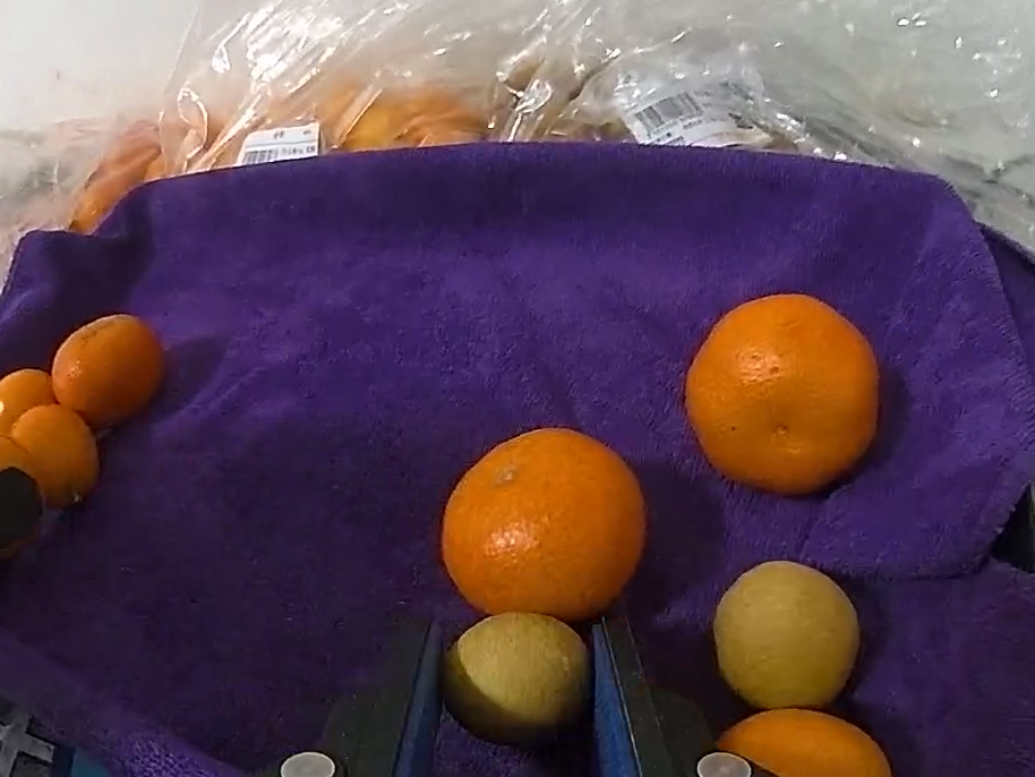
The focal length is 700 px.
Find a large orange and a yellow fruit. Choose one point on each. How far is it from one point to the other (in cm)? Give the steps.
Large orange: at (545, 523), depth ≈ 12.0 cm
Yellow fruit: at (516, 673), depth ≈ 10.6 cm
Offset across the image ≈ 2.3 cm
Depth offset = 12.0 - 10.6 = 1.4 cm
Straight-line distance = sqrt(offset across the image^2 + depth offset^2) = sqrt(2.3^2 + 1.4^2) = 2.7 cm
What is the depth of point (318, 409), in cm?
19.6
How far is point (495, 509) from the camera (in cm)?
12.5
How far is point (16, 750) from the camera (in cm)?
14.0
